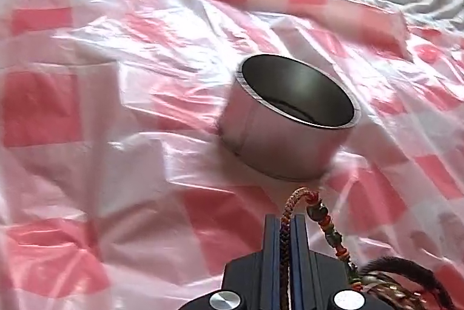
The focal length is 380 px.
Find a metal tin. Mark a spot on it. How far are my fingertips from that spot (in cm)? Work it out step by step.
Where the fingertips would meet: pixel (275, 229), depth: about 13.1 cm
Metal tin: pixel (285, 118), depth: about 23.9 cm
Ahead = object depth - fingertip depth = 23.9 - 13.1 = 10.8 cm
Right of the fingertips: about 0.6 cm
Down from the fingertips: about -4.3 cm
Distance = sqrt(ahead^2 + right^2 + down^2) = sqrt(10.8^2 + 0.6^2 + (-4.3)^2) = 11.6 cm
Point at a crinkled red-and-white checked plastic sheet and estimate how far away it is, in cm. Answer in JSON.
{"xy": [15, 173], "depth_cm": 18.6}
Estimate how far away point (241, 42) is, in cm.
38.8
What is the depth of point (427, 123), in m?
0.39
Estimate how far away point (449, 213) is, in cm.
26.7
